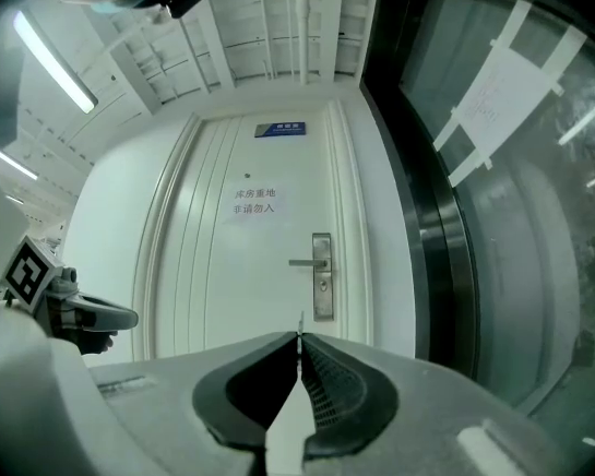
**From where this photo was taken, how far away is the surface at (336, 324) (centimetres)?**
~53.4 centimetres.

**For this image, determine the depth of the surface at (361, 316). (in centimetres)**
~49.5 centimetres.

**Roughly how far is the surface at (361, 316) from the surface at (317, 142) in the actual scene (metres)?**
~0.841 metres.

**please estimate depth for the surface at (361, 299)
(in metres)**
~0.513 metres.

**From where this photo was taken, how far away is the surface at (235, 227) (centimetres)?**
~68.0 centimetres.

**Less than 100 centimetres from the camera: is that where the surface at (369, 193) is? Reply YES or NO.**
YES.

